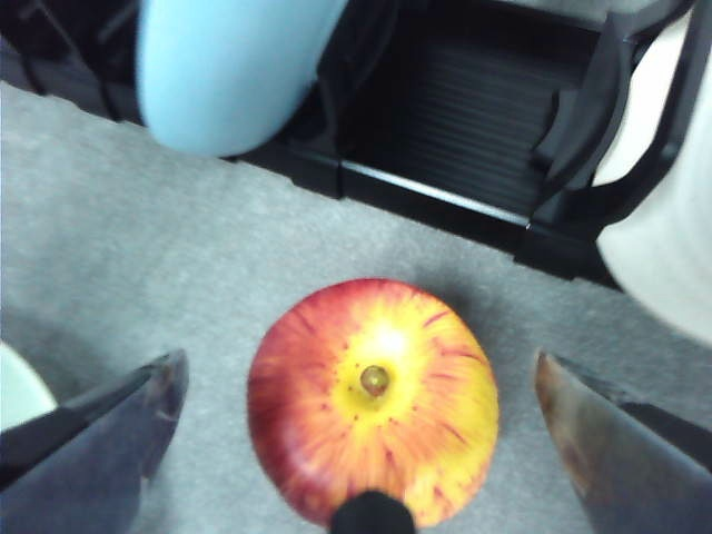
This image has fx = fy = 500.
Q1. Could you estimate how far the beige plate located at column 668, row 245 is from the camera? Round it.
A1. Its depth is about 6 in.

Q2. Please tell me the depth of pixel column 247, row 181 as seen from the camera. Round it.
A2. Its depth is about 9 in.

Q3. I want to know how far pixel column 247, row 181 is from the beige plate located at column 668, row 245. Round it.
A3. Estimated: 7 in.

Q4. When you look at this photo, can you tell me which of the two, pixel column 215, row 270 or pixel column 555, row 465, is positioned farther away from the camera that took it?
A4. Pixel column 215, row 270 is the more distant one.

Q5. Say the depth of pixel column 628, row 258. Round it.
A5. The camera is 6 in from pixel column 628, row 258.

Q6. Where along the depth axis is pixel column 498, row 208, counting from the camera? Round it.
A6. It's 7 in away.

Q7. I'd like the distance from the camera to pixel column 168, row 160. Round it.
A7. Somewhere near 9 in.

